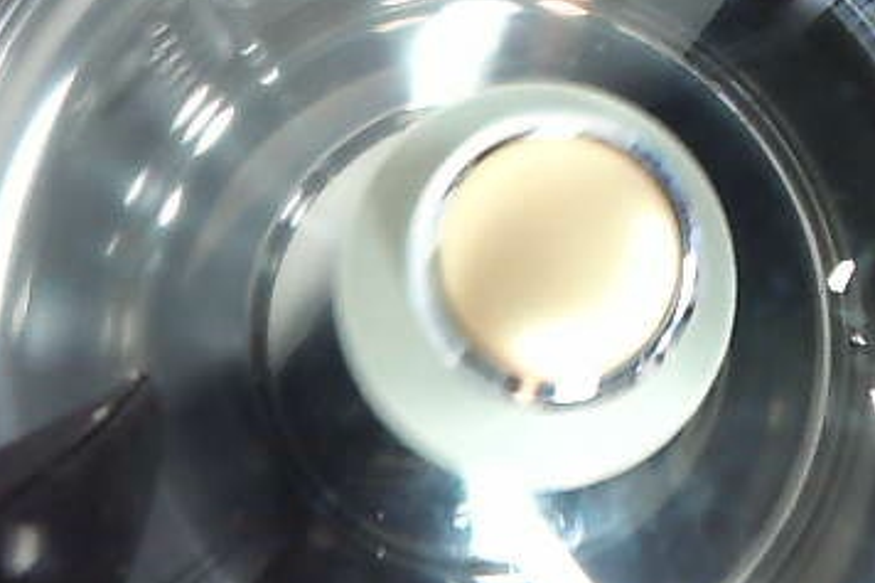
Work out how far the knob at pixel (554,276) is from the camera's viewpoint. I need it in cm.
17.4 cm.

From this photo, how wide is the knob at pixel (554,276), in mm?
38 mm.

